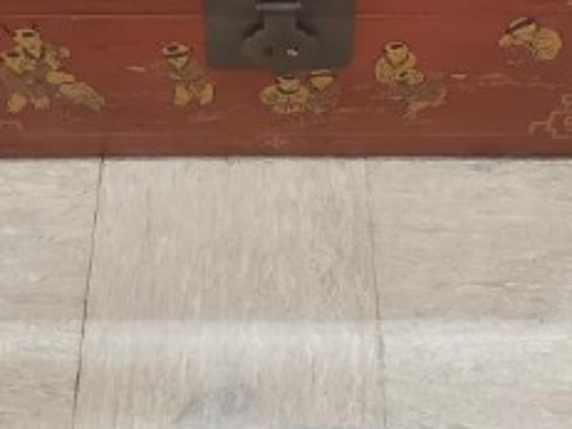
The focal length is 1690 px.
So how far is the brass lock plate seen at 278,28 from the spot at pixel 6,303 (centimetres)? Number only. 34
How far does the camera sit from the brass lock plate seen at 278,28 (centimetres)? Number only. 138
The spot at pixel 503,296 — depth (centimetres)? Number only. 147
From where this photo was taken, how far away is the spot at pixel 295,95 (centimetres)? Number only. 147
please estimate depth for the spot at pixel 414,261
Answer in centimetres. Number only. 149
